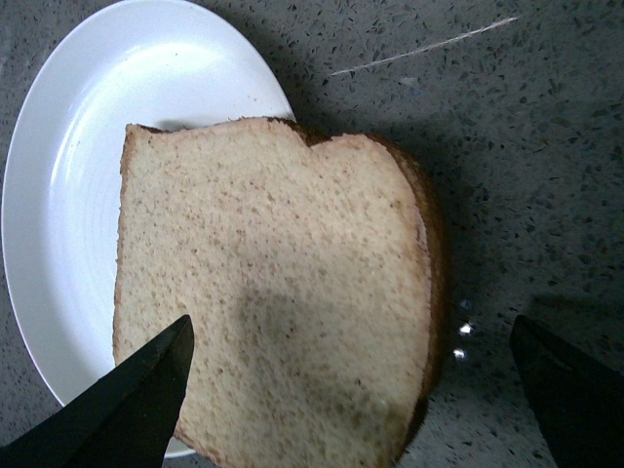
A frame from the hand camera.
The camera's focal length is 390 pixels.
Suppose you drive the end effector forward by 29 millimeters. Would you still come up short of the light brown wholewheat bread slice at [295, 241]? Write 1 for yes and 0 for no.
0
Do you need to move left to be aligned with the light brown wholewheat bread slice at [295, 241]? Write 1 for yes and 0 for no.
1
